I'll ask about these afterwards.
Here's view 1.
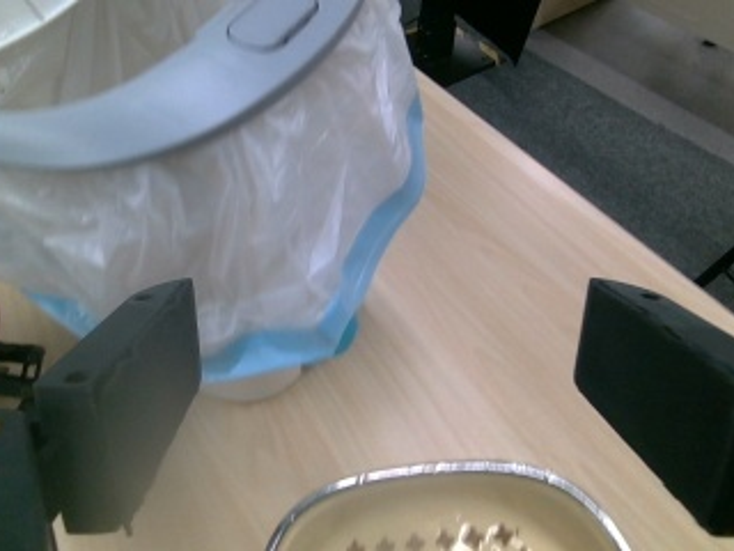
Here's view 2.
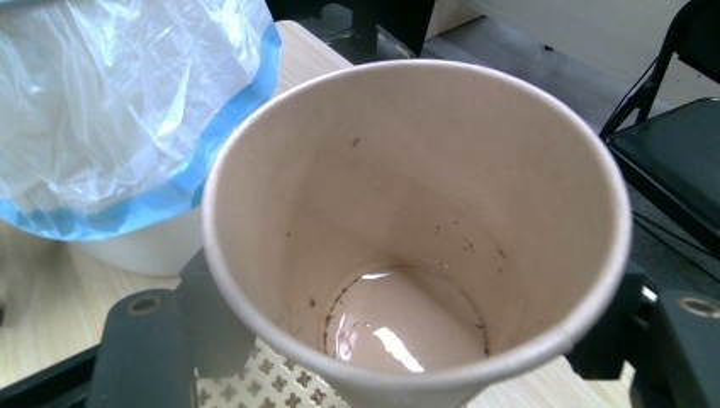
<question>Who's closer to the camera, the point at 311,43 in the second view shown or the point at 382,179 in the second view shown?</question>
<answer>Of the point at 311,43 in the second view shown and the point at 382,179 in the second view shown, the camera is closer to the point at 382,179 in the second view shown.</answer>
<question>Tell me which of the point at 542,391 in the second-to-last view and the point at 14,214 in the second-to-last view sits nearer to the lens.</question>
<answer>In the depth comparison of the point at 542,391 in the second-to-last view and the point at 14,214 in the second-to-last view, the closer one is the point at 14,214 in the second-to-last view.</answer>
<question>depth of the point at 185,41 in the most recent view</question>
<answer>The z-distance from the camera to the point at 185,41 in the most recent view is 0.194 m.</answer>
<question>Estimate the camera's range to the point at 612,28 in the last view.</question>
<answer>In camera coordinates, the point at 612,28 in the last view has a depth of 1.215 m.</answer>
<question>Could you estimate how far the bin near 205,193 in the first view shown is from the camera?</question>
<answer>Seen from the camera, the bin near 205,193 in the first view shown lies at a depth of 0.166 m.</answer>
